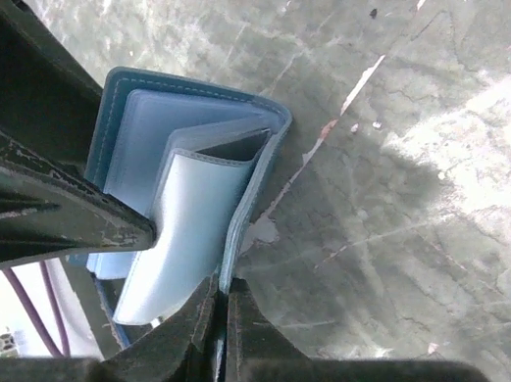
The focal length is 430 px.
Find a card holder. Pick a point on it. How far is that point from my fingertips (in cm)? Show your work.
Where the fingertips would meet: at (224, 286), depth ≈ 14.9 cm
Card holder: at (188, 137), depth ≈ 14.9 cm
Forward = object depth - fingertip depth = 14.9 - 14.9 = 0.0 cm
Right of the fingertips ≈ -1.3 cm
Down from the fingertips ≈ -5.2 cm
Straight-line distance = sqrt(forward^2 + right^2 + down^2) = sqrt(0.0^2 + (-1.3)^2 + (-5.2)^2) = 5.4 cm
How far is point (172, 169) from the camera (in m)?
0.144
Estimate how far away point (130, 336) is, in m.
0.340
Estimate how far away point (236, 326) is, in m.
0.096
